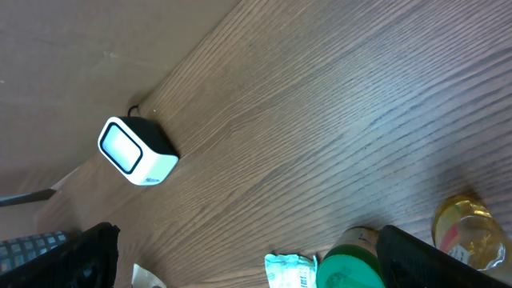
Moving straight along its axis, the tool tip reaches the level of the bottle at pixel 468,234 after 8.3 cm.
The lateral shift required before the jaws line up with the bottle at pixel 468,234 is 16.8 cm right.
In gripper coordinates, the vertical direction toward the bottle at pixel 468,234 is down.
